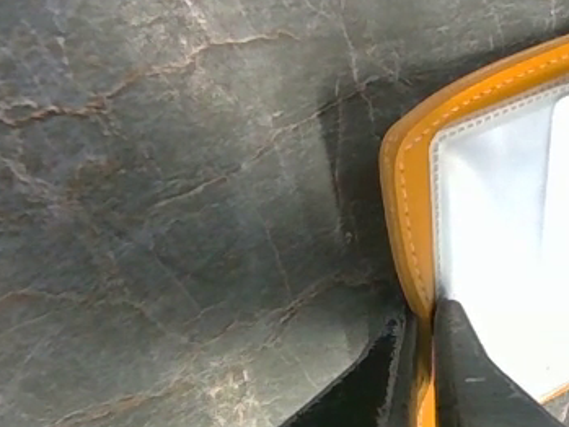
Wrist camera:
Quick one: depth of the spot at pixel 336,100 (cm)? Roughly is fine.
About 12 cm

does the camera sit more than 30 cm from the spot at pixel 514,307
True or false?
False

How far does the camera sit from the spot at pixel 439,87 (cm)? Roughly is fine.
About 13 cm

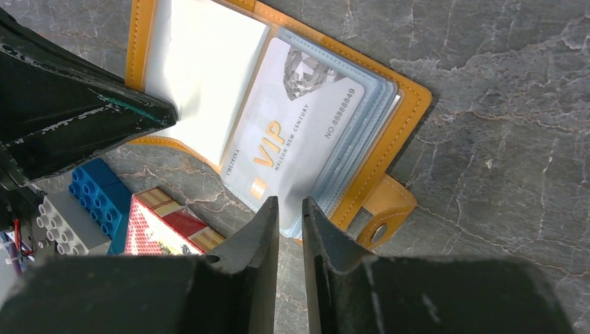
Quick one: depth of the spot at pixel 563,104 (cm)? Roughly is fine.
About 11 cm

does the camera sit more than 23 cm from the spot at pixel 380,85
True or false?
False

How far does the camera sit from the spot at pixel 441,143 (cm)? Roughly is fine.
About 13 cm

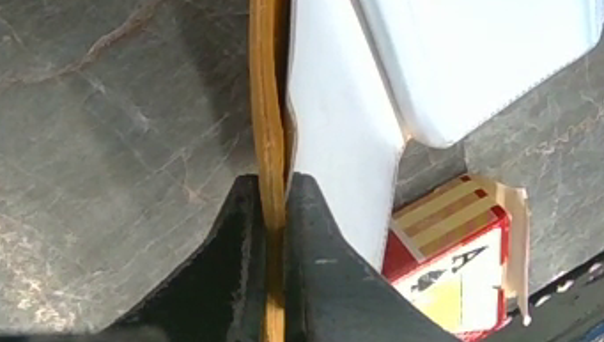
Quick one: depth of the spot at pixel 397,158 (cm)? Roughly is fine.
About 21 cm

does the camera sit more than 11 cm from the spot at pixel 54,121
True or false?
True

How far does the camera sit from the spot at pixel 441,91 (cm)? Roughly is fine.
About 19 cm

